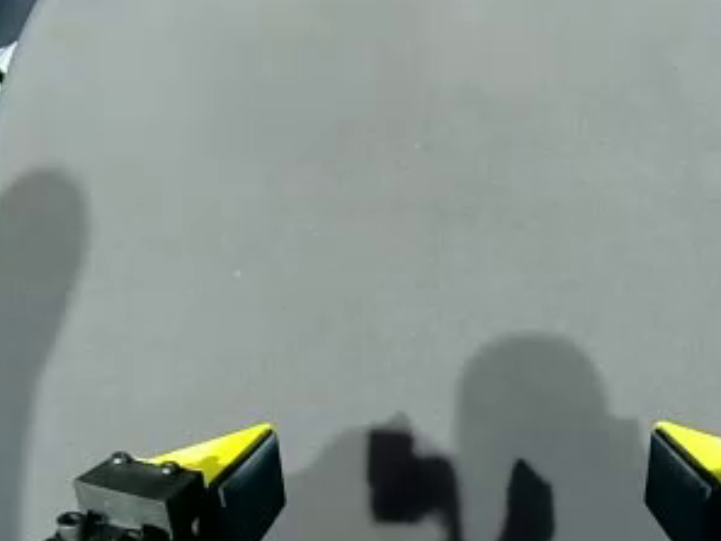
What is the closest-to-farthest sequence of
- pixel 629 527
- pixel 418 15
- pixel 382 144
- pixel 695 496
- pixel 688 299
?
pixel 695 496 → pixel 629 527 → pixel 688 299 → pixel 382 144 → pixel 418 15

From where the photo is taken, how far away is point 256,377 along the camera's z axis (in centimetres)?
25.4

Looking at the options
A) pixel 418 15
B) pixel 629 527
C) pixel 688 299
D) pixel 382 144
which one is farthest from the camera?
pixel 418 15

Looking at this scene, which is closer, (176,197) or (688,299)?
(688,299)

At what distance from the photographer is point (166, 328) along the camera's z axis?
27.0 centimetres

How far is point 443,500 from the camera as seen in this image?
0.221m

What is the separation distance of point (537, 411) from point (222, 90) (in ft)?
0.889

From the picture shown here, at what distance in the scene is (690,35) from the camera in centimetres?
28.5

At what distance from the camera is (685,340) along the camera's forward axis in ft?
0.736

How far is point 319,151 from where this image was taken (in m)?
0.291

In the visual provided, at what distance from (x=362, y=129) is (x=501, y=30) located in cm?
11.8

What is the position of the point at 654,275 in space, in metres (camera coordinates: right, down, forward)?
(0.152, 0.003, 0.238)

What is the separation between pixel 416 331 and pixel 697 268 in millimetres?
157

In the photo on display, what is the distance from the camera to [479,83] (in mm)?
291

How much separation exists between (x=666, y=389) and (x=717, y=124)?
176mm

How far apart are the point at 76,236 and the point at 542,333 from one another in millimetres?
287

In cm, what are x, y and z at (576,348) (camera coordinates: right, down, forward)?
(10.4, 3.9, 23.4)

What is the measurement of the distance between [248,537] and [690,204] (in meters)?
0.275

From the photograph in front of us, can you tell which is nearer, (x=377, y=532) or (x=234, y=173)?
(x=377, y=532)

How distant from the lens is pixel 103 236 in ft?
0.973

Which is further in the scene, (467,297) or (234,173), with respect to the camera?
(234,173)

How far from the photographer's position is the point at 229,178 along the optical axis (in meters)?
0.295

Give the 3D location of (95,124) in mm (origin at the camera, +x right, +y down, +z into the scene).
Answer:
(-197, -101, 329)
